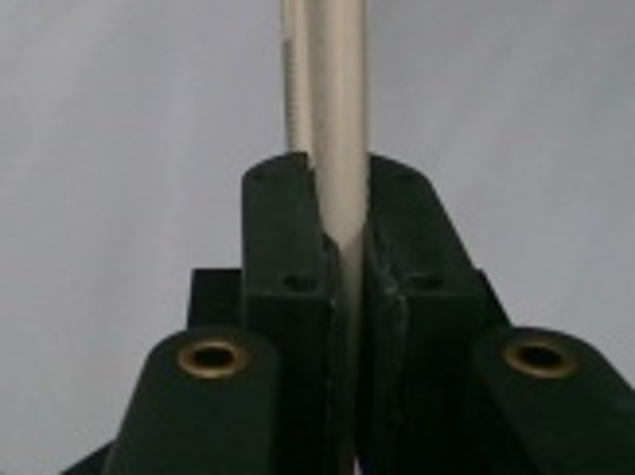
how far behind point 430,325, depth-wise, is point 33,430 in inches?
approx. 6.8 in
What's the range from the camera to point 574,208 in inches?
approx. 12.0 in
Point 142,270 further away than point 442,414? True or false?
true
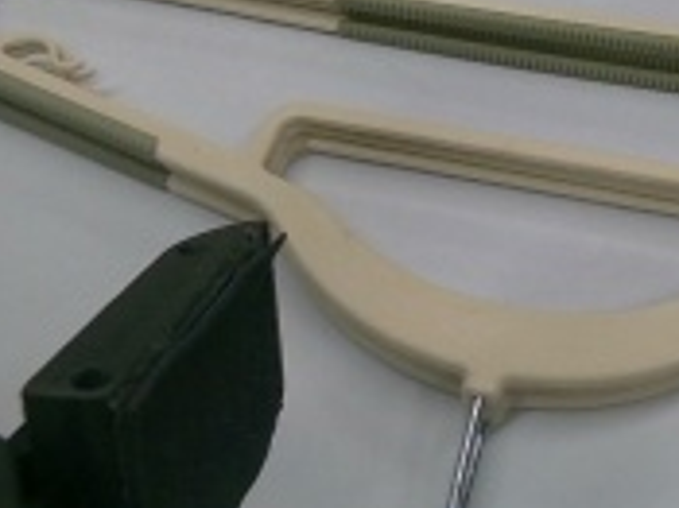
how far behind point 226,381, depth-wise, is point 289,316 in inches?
approx. 5.2 in
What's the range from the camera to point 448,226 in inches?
approx. 9.0 in
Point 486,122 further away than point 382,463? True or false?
true
